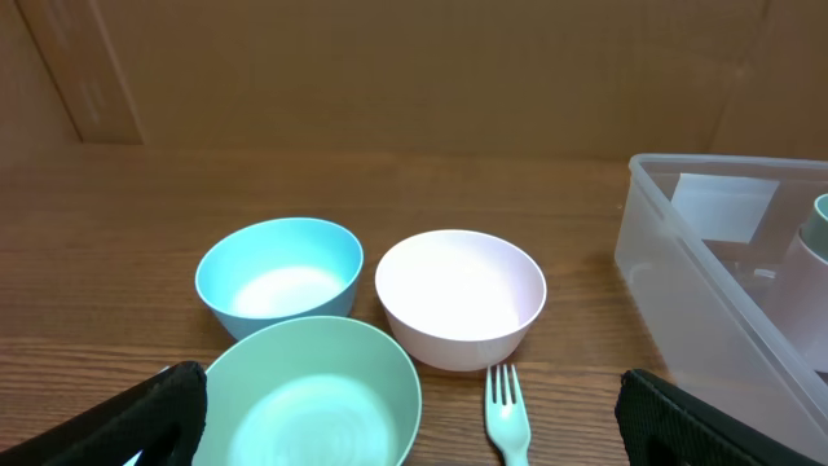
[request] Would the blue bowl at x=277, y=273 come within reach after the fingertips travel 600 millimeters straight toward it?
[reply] yes
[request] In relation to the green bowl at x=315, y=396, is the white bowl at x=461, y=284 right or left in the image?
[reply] right
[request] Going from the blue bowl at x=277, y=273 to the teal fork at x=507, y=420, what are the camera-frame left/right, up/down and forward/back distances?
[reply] 172 millimeters right, 75 millimeters down, 114 millimeters back
